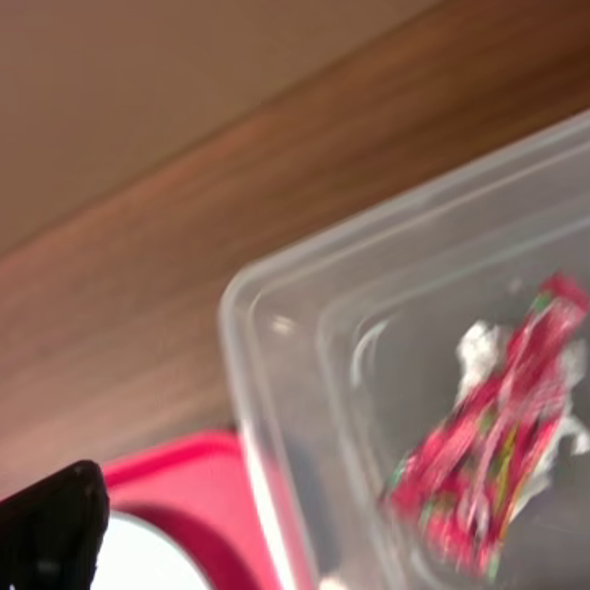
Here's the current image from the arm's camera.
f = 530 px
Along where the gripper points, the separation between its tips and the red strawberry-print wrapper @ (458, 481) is 9.6 cm.
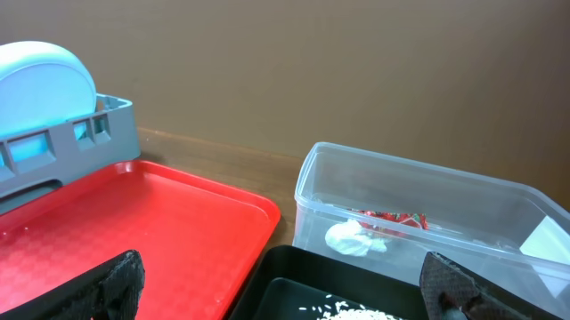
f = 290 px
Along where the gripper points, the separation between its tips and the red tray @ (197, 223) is 24.7 cm.
